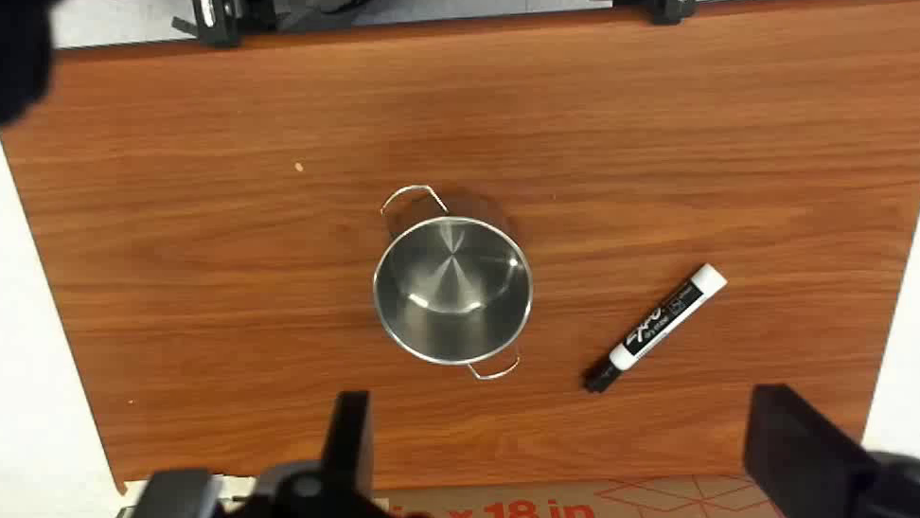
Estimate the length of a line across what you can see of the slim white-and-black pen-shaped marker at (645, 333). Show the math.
Actual size ≈ 12.5 cm
Opposite edges: (584, 388), (718, 270)
Size in the image = sqrt((718 - 584)^2 + (388 - 270)^2) = 179 px
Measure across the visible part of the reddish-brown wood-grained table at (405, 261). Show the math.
Actual size ≈ 58.9 cm
Opposite edges: (52, 288), (914, 224)
Size in the image = sqrt((914 - 52)^2 + (288 - 224)^2) = 864 px
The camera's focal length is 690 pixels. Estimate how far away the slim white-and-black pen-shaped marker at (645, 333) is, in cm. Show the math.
Depth = focal length * actual size / size in the image = 690 * 12.5 / 179 = 48.2 cm
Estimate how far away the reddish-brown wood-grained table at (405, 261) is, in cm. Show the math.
Depth = focal length * actual size / size in the image = 690 * 58.9 / 864 = 47.0 cm
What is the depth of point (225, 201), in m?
0.46
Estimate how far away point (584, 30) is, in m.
0.41
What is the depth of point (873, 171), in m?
0.45
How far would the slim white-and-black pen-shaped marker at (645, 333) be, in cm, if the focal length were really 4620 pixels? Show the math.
Depth = focal length * actual size / size in the image = 4620 * 12.5 / 179 = 322.6 cm
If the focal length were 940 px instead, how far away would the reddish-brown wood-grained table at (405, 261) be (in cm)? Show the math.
Depth = focal length * actual size / size in the image = 940 * 58.9 / 864 = 64.1 cm
